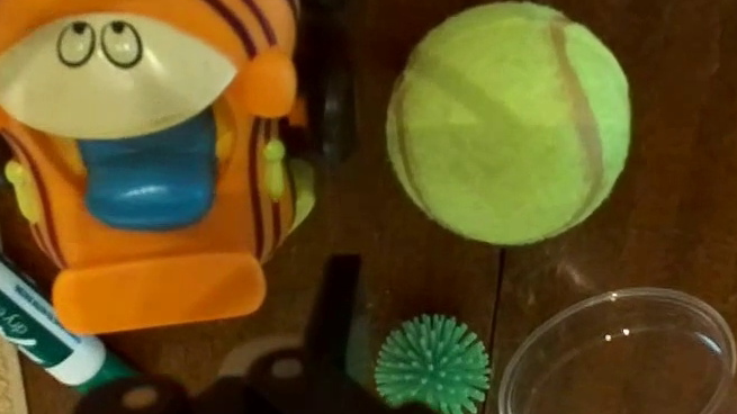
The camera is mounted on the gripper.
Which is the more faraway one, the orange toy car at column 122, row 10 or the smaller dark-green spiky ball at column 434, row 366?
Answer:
The smaller dark-green spiky ball, I'd say.
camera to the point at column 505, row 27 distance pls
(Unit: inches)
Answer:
I'd estimate 7.5 in.
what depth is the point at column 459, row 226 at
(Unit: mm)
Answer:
That's 207 mm.
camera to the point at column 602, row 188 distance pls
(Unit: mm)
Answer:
Depth: 199 mm.
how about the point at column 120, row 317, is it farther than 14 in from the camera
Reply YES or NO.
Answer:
NO
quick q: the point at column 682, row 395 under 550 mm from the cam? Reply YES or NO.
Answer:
YES
